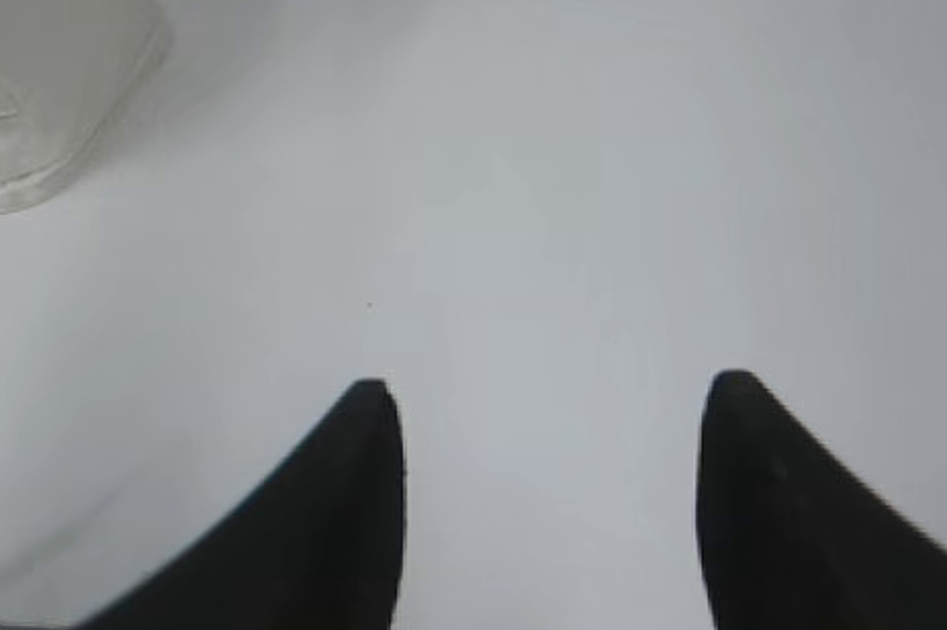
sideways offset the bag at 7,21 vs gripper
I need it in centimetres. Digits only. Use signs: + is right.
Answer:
-20.7
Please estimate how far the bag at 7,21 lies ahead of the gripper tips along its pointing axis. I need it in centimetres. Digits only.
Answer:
30.3
